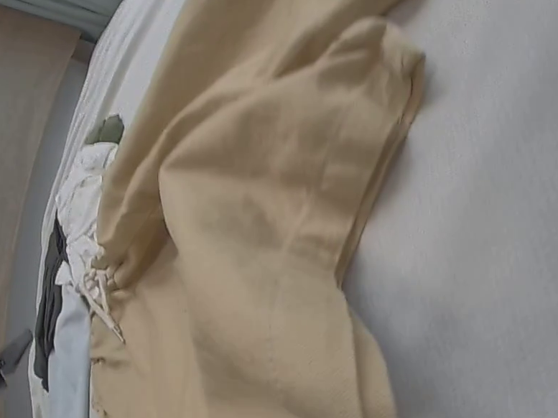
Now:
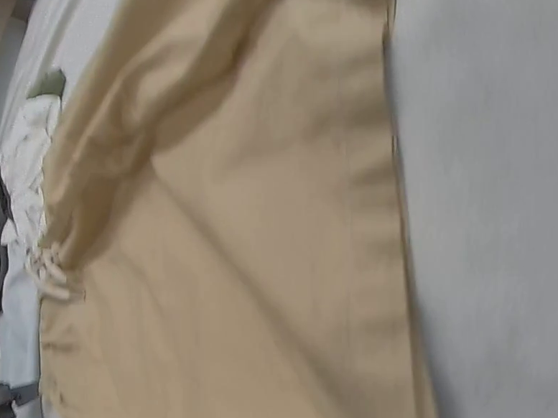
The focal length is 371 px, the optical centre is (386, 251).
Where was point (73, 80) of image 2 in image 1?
[127, 127]
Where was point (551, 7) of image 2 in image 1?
out of view
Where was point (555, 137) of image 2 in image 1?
out of view
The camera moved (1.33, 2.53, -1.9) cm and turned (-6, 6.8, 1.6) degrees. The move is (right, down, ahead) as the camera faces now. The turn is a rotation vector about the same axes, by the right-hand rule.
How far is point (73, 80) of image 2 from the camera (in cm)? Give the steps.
Match in image 1: (127, 127)
Lens distortion: too large to triangulate
Estimated depth ≈ 38.4 cm
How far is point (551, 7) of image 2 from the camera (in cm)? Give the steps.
Match in image 1: out of view, so can't triangulate
Estimated depth ≈ 11.2 cm
